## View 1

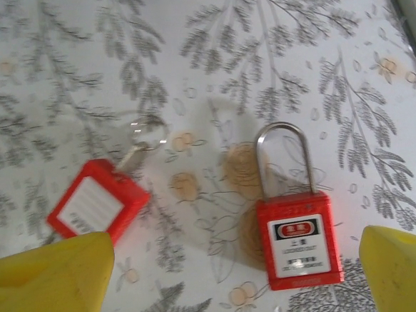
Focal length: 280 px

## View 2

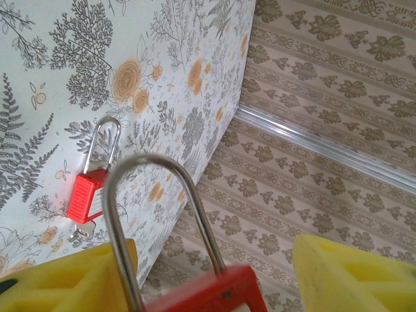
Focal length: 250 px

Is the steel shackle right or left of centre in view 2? left
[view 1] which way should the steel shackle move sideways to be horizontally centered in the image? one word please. left
